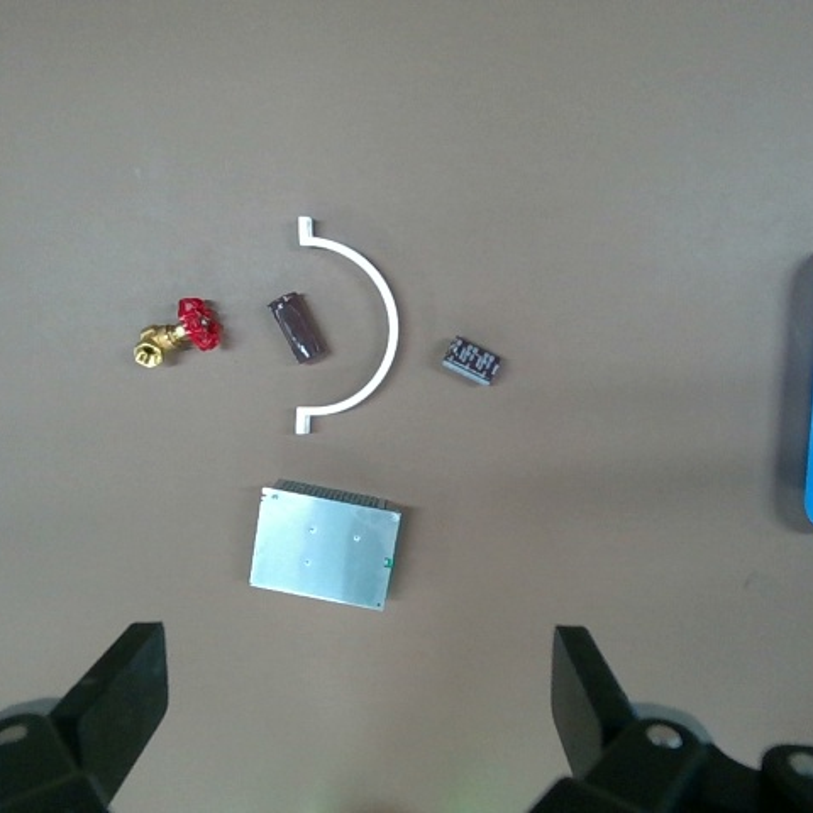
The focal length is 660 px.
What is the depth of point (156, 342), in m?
0.599
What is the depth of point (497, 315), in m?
0.611
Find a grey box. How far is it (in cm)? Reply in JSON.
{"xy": [324, 541], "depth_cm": 61.3}
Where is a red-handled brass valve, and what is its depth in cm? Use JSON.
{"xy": [197, 329], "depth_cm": 58.3}
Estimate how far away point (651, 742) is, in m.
0.103
